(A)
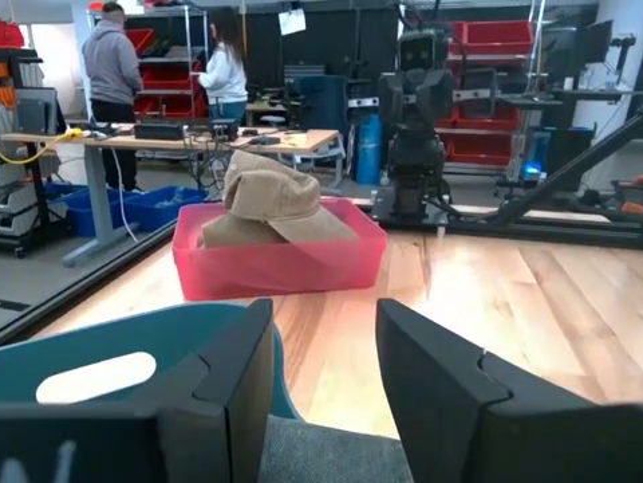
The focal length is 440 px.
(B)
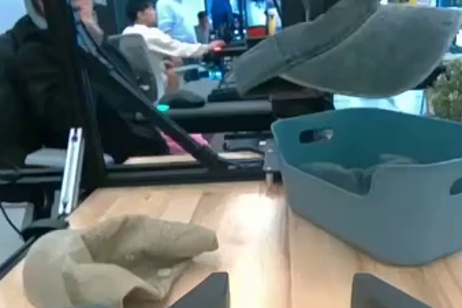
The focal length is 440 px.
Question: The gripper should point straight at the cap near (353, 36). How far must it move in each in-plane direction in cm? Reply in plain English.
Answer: Go 8.4 cm right and 6.8 cm up.

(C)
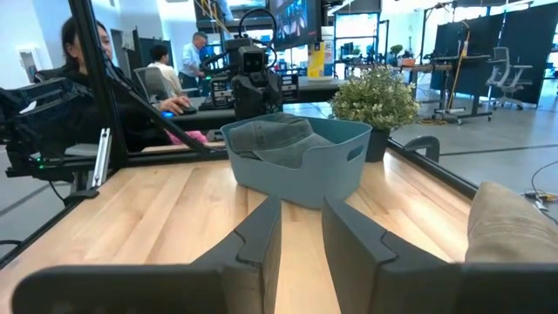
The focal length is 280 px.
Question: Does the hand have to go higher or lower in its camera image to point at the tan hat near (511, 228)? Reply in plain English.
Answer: Nudge it down.

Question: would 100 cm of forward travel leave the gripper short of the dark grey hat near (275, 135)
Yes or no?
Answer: no

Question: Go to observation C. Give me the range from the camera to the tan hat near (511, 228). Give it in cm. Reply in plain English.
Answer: Depth: 18.8 cm.

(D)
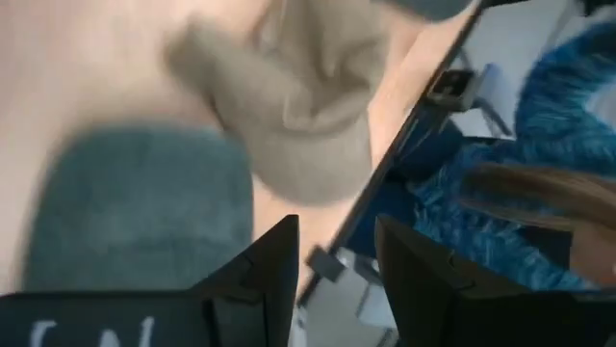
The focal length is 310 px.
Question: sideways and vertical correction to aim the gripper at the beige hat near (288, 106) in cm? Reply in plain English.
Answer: The move is 2.8 cm left and 2.5 cm up.

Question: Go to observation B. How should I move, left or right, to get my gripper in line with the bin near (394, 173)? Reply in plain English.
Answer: That's right.

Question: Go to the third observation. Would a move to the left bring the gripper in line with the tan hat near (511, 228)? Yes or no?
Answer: no

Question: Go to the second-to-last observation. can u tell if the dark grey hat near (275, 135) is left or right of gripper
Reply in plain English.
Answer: Left, I think.

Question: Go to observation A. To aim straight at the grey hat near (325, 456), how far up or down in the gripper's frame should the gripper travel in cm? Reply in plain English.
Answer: 11.6 cm down relative to the gripper axis.

